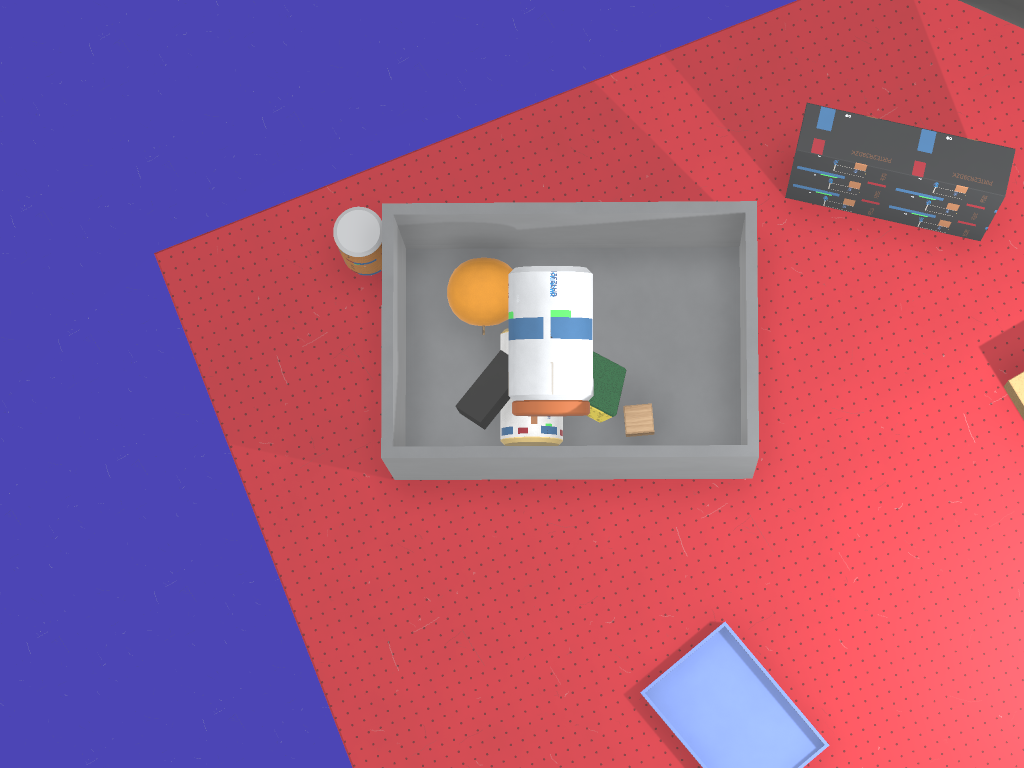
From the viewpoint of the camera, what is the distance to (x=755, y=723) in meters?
4.003

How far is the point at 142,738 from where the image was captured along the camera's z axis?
4.934 meters

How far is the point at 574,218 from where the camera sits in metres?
3.887

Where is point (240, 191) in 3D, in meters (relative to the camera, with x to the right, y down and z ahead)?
(-0.358, -0.254, 5.020)

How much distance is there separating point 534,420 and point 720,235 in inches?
10.84

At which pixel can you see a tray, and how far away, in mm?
(732, 709), 4005 mm

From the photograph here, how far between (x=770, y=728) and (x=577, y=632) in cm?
22.7

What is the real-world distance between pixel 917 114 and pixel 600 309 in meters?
0.400

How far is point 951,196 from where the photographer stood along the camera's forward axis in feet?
12.645

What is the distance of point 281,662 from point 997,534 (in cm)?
124.2

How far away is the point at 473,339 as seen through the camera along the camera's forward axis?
4.064 meters

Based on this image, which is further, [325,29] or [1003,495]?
[325,29]

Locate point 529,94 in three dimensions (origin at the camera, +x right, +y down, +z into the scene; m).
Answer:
(0.023, -0.382, 5.024)

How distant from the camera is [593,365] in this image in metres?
3.988

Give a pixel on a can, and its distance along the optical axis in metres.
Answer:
(360, 240), 3.948 metres

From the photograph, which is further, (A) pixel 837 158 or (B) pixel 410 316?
(B) pixel 410 316

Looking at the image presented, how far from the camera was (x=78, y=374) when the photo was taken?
499.6cm

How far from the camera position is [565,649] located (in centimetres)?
402.2

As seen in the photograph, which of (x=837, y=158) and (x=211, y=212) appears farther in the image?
(x=211, y=212)
